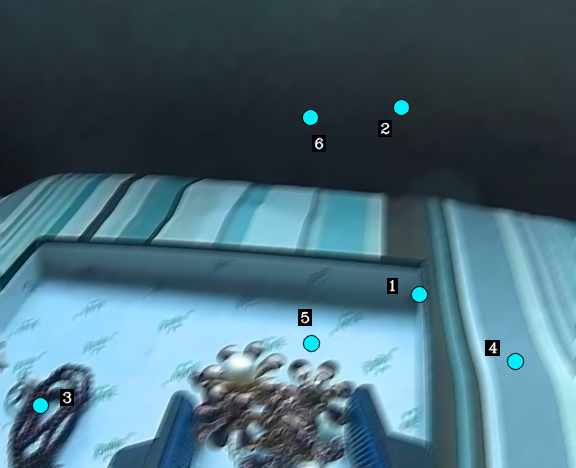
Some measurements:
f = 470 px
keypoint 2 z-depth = 66.4 cm
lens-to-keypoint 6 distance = 70.2 cm
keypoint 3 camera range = 26.4 cm
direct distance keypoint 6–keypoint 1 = 44.2 cm
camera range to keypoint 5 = 31.3 cm
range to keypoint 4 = 29.7 cm
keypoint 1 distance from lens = 32.4 cm
